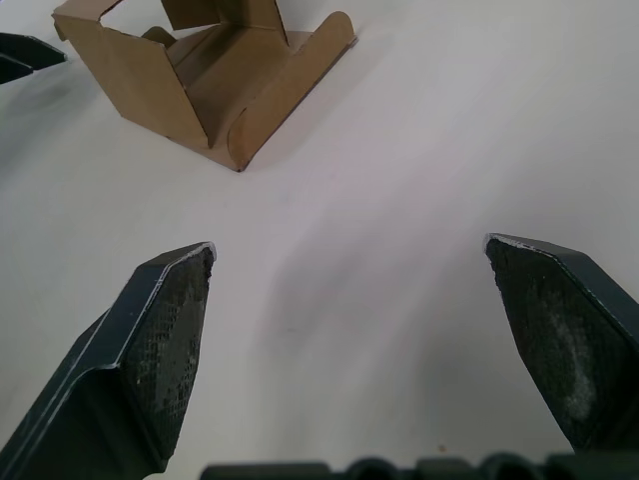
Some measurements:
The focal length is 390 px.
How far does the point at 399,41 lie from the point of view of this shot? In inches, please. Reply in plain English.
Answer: The point at 399,41 sits 7.8 inches from the camera.
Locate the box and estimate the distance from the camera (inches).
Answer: 205,75, 9.2 inches
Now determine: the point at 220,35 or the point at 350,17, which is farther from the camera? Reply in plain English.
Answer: For the point at 220,35 versus the point at 350,17, the deeper object is the point at 220,35.
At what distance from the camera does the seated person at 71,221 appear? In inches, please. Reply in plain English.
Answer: I don't see the seated person anywhere in the frame.
